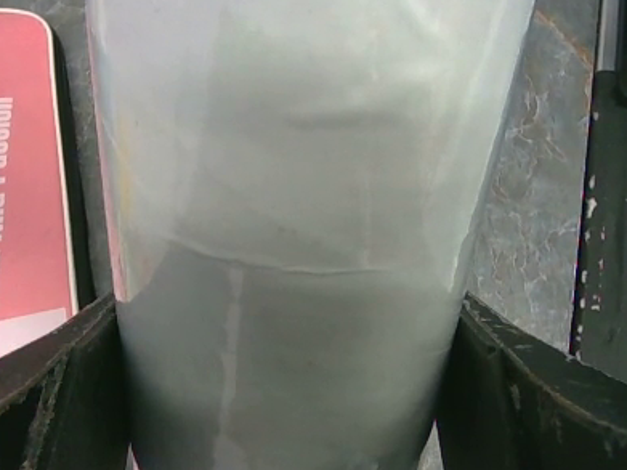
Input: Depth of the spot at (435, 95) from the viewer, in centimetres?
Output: 7.5 centimetres.
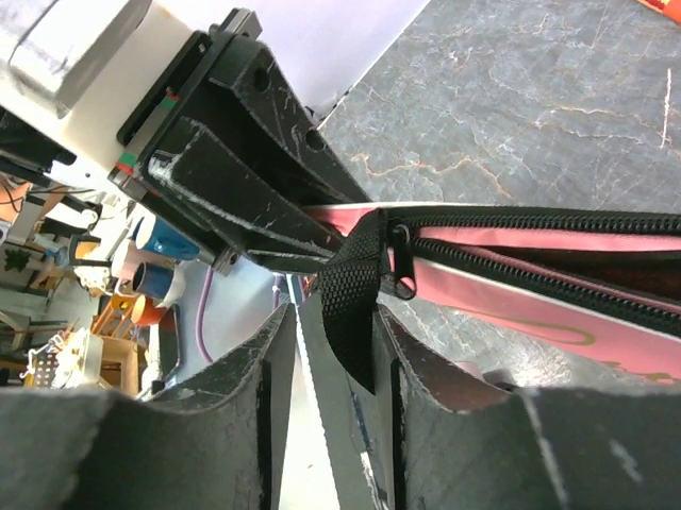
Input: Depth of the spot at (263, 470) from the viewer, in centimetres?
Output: 11.0 centimetres.
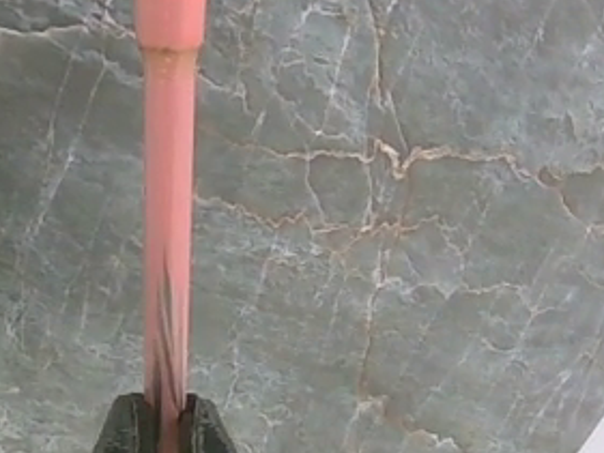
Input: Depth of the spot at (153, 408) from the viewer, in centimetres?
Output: 13.7 centimetres.
